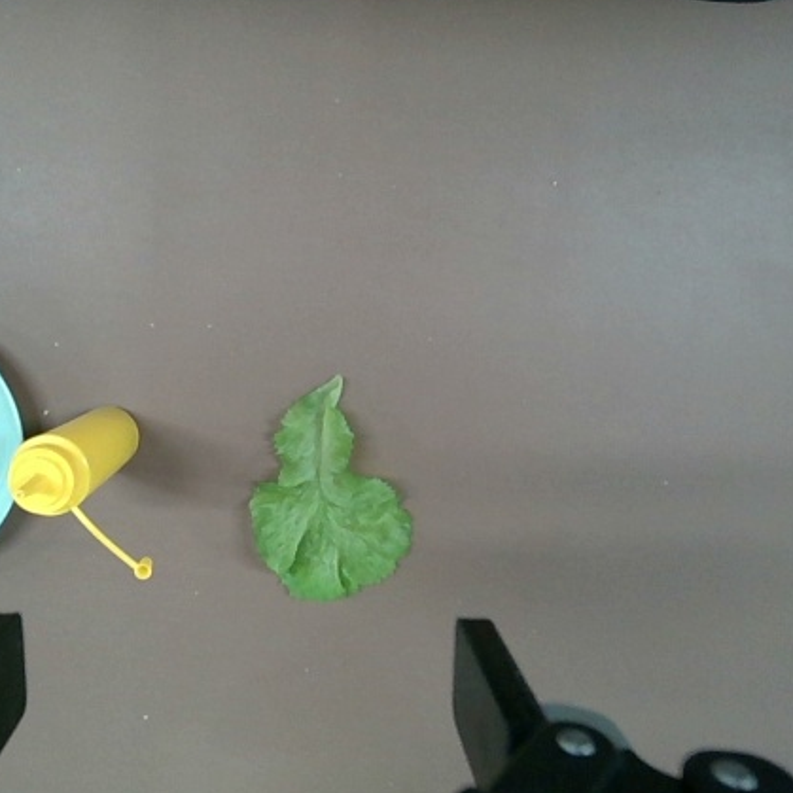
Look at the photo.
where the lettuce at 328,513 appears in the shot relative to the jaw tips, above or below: Above.
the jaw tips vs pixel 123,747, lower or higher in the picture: Higher.
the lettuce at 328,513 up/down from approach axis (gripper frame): 94mm down.
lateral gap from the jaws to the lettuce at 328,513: 40mm right.
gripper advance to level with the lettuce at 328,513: 380mm.
